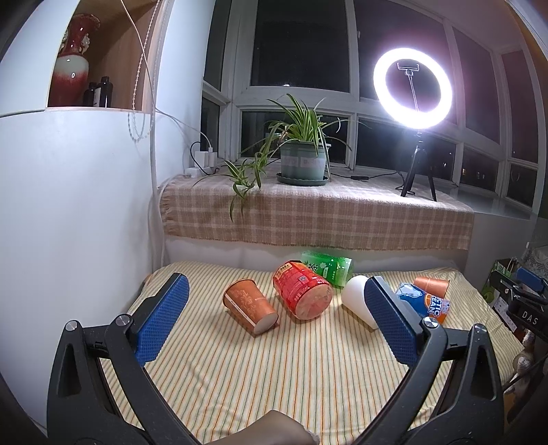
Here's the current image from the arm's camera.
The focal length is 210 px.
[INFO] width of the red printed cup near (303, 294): 0.082m
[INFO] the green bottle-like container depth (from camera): 0.450m
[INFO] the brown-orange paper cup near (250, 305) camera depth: 0.322m
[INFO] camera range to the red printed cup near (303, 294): 0.329m
